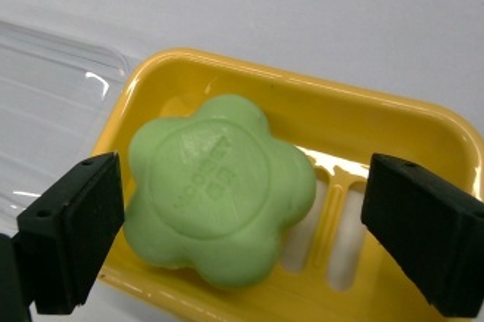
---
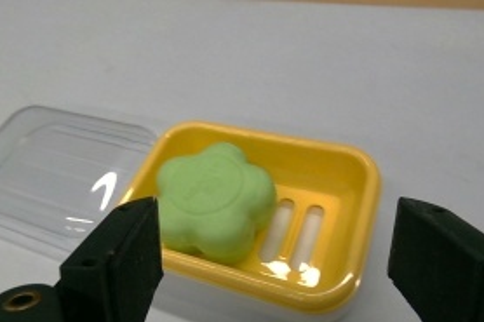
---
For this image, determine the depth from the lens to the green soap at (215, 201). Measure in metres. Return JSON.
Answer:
{"answer_m": 0.184}
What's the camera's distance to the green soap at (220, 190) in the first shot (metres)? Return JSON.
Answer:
{"answer_m": 0.098}
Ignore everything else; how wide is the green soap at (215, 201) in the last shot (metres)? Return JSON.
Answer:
{"answer_m": 0.062}
